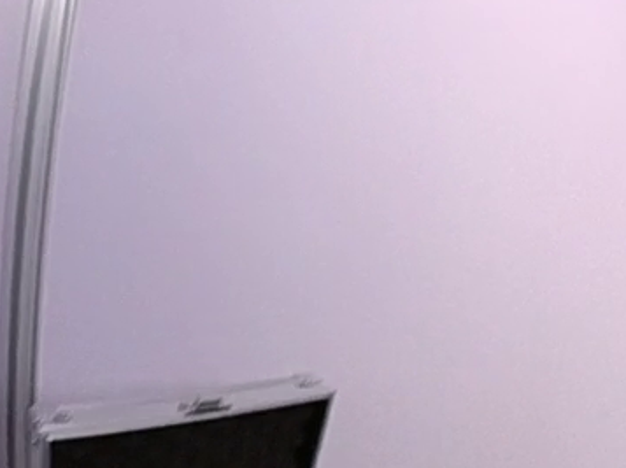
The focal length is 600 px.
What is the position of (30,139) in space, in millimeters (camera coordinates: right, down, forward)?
(-231, -80, 451)

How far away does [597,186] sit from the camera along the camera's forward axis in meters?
0.541

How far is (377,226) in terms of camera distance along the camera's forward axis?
52.4cm

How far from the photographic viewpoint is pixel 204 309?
52.0 cm

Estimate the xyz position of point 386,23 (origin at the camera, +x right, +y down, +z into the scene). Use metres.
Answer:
(0.067, -0.180, 0.495)

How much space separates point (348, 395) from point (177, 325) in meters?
0.172

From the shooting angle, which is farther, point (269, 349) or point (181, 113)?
point (269, 349)

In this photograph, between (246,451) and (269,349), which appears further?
(269,349)

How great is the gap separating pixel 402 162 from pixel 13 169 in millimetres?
329

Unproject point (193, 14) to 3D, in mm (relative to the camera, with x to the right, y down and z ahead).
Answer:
(-97, -186, 475)

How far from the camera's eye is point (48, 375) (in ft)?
1.685

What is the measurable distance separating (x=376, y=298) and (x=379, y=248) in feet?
0.152

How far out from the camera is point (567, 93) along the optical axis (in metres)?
0.522

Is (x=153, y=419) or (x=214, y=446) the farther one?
(x=214, y=446)

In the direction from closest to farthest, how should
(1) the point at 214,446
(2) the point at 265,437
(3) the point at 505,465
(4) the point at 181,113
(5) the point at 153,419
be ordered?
(5) the point at 153,419, (1) the point at 214,446, (2) the point at 265,437, (4) the point at 181,113, (3) the point at 505,465

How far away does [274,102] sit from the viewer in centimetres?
49.6

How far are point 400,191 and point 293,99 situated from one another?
0.122 metres

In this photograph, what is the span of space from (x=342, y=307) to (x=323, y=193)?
103mm

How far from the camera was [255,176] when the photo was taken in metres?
0.505

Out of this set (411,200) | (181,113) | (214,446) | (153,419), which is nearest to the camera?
(153,419)

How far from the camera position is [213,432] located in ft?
1.159

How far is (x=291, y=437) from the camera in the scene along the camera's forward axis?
0.402 m

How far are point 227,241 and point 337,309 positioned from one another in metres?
0.116
